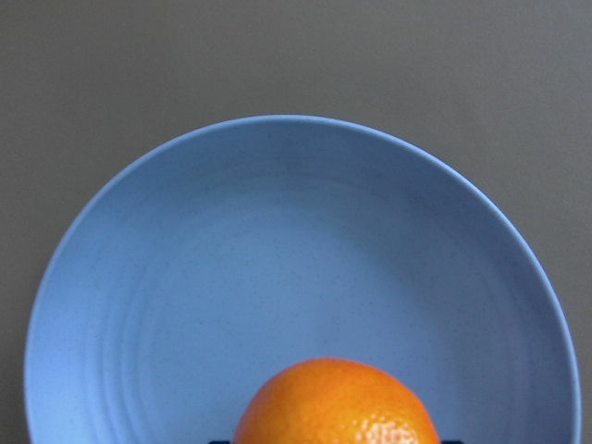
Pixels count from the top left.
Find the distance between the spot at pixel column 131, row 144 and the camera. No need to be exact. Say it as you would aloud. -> nine inches
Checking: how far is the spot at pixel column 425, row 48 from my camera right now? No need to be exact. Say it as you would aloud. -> eight inches
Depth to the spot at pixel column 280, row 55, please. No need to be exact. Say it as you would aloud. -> eight inches
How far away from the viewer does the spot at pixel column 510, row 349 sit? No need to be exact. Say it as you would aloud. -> seven inches
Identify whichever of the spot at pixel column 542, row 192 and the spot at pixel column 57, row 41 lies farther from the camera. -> the spot at pixel column 57, row 41
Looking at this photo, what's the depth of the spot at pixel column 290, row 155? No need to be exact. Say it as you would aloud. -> seven inches
